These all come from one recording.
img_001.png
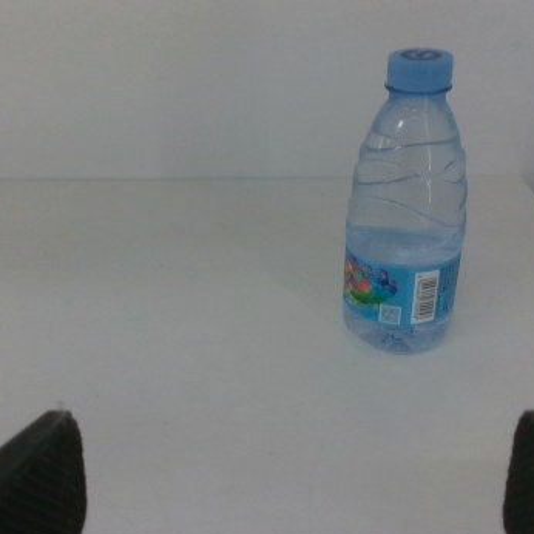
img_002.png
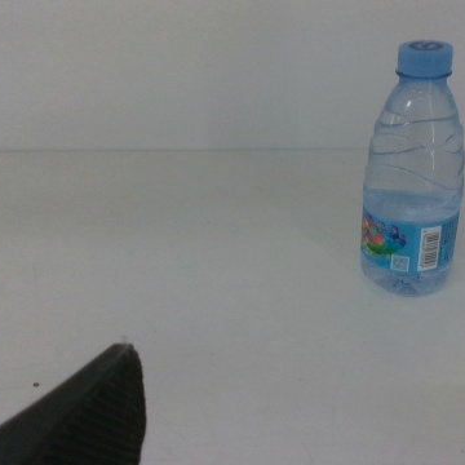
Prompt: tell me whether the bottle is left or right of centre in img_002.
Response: right

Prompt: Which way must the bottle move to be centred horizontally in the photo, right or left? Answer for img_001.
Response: left

